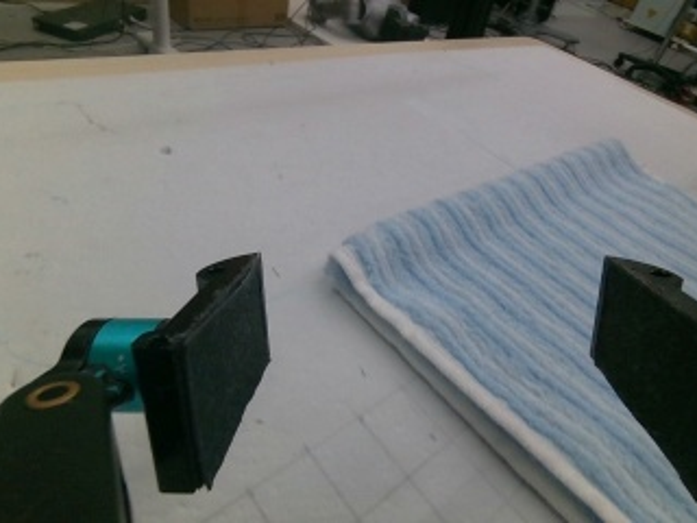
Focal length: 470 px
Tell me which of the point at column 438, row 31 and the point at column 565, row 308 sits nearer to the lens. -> the point at column 565, row 308
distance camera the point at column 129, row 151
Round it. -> roughly 24 centimetres
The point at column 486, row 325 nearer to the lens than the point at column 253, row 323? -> no
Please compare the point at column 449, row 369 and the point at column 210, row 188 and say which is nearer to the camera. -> the point at column 449, row 369
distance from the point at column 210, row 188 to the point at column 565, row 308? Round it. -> roughly 17 centimetres
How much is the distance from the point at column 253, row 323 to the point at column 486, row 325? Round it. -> roughly 12 centimetres
